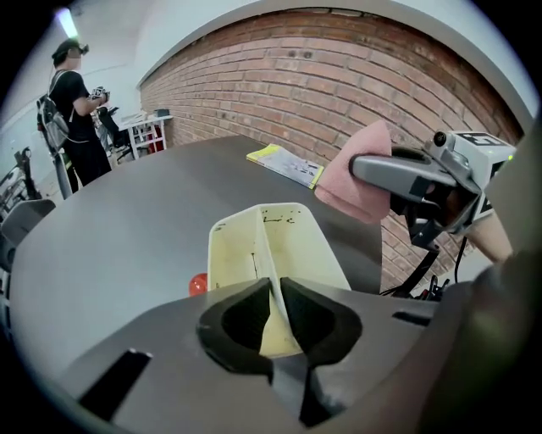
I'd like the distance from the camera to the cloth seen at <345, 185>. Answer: Looks like 12.2 cm.
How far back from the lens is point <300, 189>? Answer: Depth: 38.2 cm.
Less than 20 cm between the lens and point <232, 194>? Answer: no
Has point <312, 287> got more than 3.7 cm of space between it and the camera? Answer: yes
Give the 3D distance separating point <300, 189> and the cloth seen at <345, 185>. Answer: The distance is about 26.4 cm.
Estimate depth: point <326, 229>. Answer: Looks like 28.9 cm.
